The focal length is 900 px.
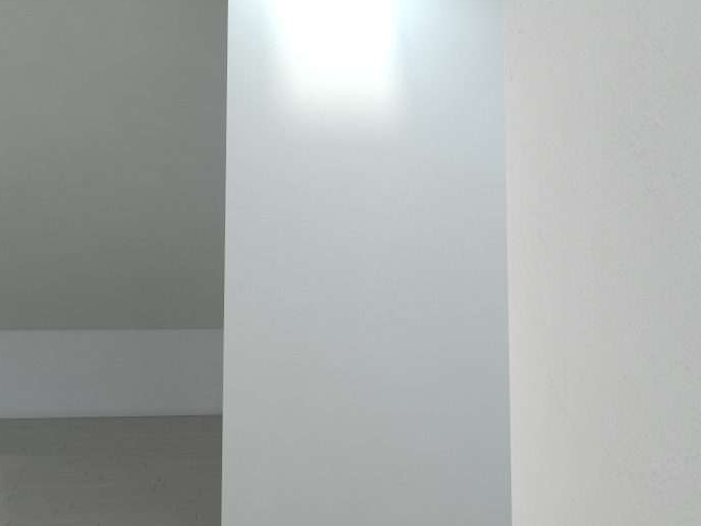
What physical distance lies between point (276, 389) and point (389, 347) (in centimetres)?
63

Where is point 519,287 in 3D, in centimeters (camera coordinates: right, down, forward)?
(37, 5, 196)

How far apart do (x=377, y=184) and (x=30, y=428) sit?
561cm

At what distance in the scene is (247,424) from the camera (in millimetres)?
4760

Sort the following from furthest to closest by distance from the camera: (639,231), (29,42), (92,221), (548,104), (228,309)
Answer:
(92,221) → (29,42) → (228,309) → (548,104) → (639,231)

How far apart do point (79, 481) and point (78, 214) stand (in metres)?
2.53

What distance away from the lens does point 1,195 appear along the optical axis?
784cm

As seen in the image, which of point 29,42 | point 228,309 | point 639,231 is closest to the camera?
point 639,231

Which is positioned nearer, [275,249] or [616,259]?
[616,259]

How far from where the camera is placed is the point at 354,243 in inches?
191

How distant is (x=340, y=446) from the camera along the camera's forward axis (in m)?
4.82

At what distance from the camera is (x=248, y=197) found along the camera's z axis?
4.77 meters

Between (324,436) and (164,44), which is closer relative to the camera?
(324,436)

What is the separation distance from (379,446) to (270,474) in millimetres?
591

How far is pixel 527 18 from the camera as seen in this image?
189 centimetres

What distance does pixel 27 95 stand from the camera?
274 inches

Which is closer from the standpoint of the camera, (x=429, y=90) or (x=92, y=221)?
(x=429, y=90)

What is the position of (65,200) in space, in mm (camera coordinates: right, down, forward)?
(-2535, -555, 7954)

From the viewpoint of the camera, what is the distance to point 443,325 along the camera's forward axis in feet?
16.1

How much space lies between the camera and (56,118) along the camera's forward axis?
7.16 metres

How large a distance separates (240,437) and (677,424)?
368cm

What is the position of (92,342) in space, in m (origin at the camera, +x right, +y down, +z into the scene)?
(-2.73, 0.84, 9.62)

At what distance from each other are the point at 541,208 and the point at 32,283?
790 cm
